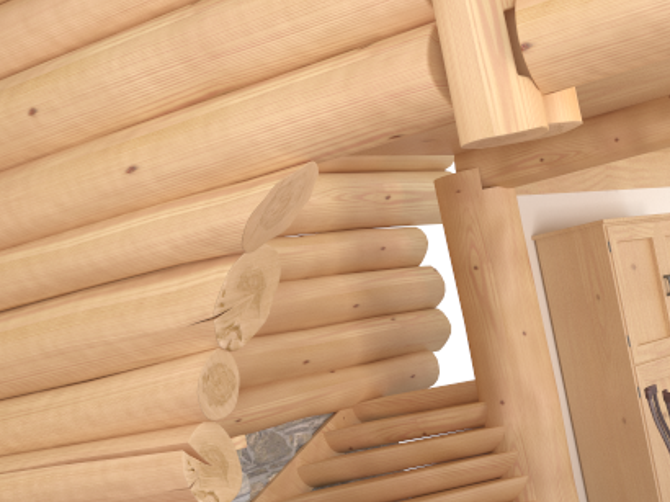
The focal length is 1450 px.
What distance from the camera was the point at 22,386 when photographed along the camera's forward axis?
8203 mm

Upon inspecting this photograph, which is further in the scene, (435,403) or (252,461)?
(435,403)

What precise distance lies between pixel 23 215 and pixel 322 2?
224 centimetres

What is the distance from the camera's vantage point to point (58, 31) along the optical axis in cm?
778

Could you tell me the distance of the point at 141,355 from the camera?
25.2 feet

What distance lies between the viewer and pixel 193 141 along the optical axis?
716 cm

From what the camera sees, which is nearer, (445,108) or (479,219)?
(445,108)

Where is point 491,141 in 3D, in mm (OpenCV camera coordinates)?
(673, -470, 6247)

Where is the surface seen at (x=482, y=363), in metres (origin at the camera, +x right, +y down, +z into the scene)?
(1.04, 0.79, 10.08)

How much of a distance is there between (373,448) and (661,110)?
314cm

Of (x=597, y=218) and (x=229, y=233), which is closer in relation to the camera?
(x=229, y=233)

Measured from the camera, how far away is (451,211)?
10143 mm

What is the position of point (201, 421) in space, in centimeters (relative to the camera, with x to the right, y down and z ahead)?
(-68, 88, 748)

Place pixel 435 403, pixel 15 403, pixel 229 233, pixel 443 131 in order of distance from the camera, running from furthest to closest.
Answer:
1. pixel 435 403
2. pixel 443 131
3. pixel 15 403
4. pixel 229 233

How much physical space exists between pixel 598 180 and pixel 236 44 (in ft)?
18.2

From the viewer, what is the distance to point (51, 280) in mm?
7893

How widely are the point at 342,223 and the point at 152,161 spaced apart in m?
3.77

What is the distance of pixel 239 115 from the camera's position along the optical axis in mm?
6995

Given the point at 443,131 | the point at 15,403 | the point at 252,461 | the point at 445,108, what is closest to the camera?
the point at 445,108

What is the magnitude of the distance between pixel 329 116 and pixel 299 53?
0.38 meters

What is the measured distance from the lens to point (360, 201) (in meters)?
11.1

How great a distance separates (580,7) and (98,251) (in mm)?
2974

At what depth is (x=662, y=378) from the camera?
10.8 meters
